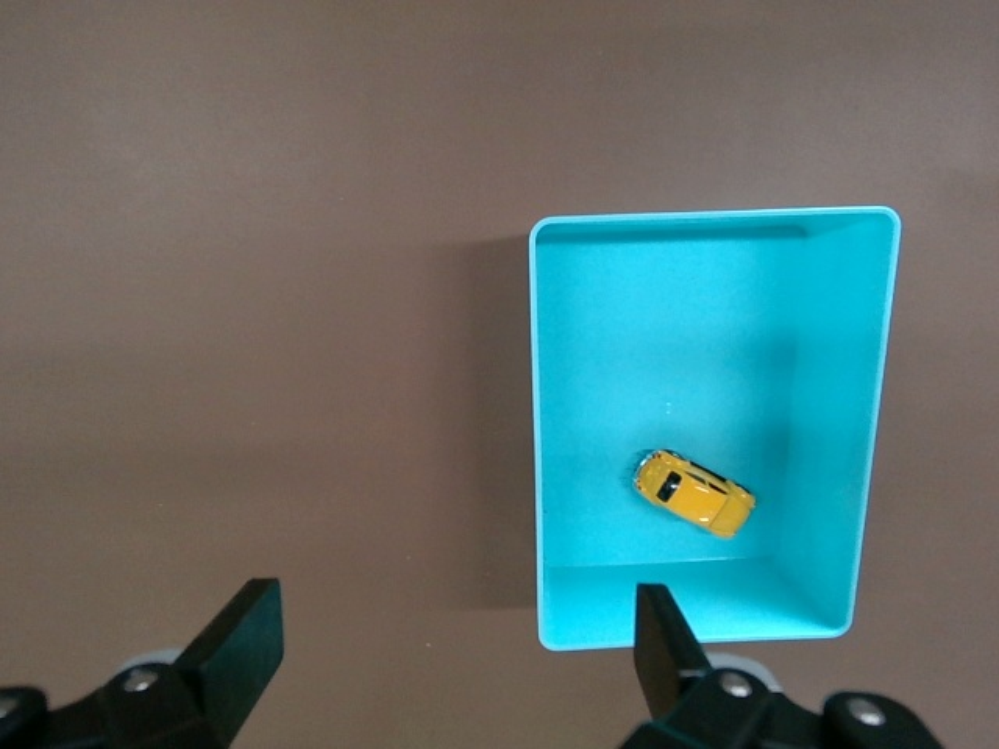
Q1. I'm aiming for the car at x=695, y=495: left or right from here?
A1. Right

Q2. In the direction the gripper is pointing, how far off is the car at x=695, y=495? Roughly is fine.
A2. 32 cm

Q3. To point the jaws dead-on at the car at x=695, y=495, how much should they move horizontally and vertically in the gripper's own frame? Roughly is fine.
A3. 17 cm right, 8 cm down

